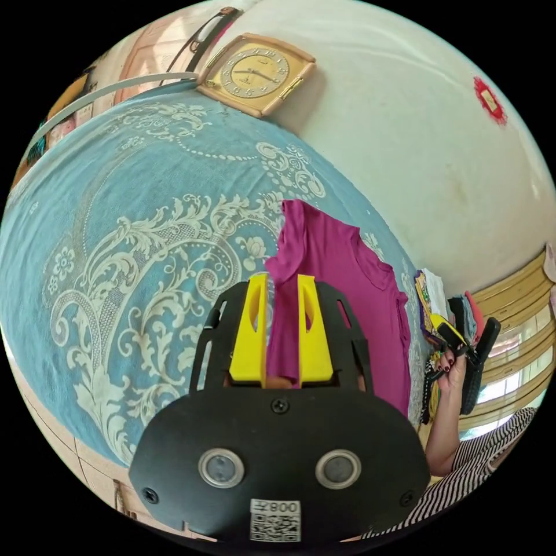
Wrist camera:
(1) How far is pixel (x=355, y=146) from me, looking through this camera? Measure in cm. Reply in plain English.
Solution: Pixel (x=355, y=146) lies at roughly 75.7 centimeters from the camera.
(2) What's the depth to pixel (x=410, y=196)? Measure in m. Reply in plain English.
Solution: From where the picture was taken, pixel (x=410, y=196) is about 0.883 meters away.
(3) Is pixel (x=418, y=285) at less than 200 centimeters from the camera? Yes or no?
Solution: yes
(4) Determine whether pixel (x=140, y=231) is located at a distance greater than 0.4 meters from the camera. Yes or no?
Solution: no
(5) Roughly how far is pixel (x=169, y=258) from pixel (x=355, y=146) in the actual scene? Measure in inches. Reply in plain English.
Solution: A straight line from pixel (x=169, y=258) to pixel (x=355, y=146) would be 47.0 inches long.
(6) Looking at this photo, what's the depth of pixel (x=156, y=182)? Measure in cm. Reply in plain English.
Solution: The camera is separated from pixel (x=156, y=182) by 26.4 centimeters.
